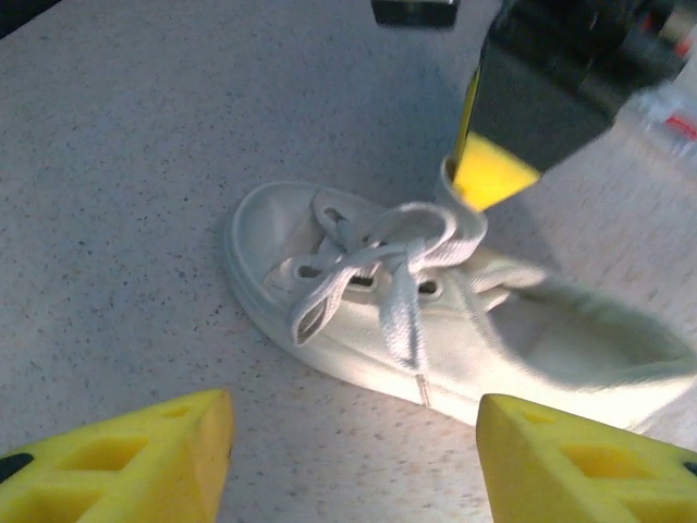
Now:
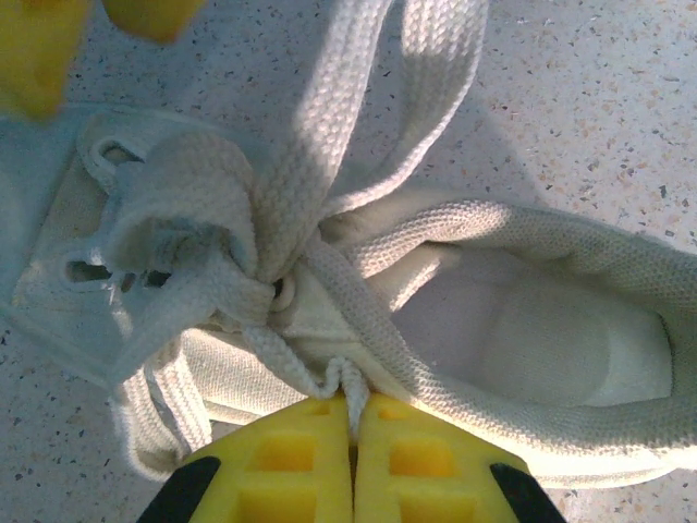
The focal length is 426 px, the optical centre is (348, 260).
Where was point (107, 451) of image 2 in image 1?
[272, 389]
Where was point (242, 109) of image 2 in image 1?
[382, 199]
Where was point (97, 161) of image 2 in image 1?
[323, 216]
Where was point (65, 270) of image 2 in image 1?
[297, 270]
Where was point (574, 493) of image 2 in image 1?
hidden
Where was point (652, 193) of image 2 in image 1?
[642, 295]
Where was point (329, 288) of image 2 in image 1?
[462, 290]
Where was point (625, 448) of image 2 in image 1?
[590, 390]
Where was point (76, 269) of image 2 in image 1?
[303, 270]
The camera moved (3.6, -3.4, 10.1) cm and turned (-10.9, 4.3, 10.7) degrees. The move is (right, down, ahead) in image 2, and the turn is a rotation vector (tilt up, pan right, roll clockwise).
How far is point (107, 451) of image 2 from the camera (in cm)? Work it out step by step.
Match in image 1: (272, 389)
Lens distortion: small
With the camera's turn undone = (272, 389) rotated by (10.9, -4.3, -10.7) degrees = (260, 320)
Shift in x = 260 - 107 = 153 px
Pixels from centre = 260 - 348 = -88 px
Depth = (focal length × move right - pixels from centre × move ahead) / shift = (426 × 3.6 - (-88) × 10.1) / 153 = (1533.6 - (-888.8)) / 153 = 2422.4 / 153 = 15.8 cm
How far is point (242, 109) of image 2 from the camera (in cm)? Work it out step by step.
Match in image 1: (382, 199)
Lens distortion: small
With the camera's turn undone = (382, 199) rotated by (10.9, -4.3, -10.7) degrees = (331, 111)
Shift in x = 331 - 242 = 89 px
Pixels from centre = 331 - 348 = -17 px
Depth = (focal length × move right - pixels from centre × move ahead) / shift = (426 × 3.6 - (-17) × 10.1) / 89 = (1533.6 - (-171.7)) / 89 = 1705.3 / 89 = 19.2 cm
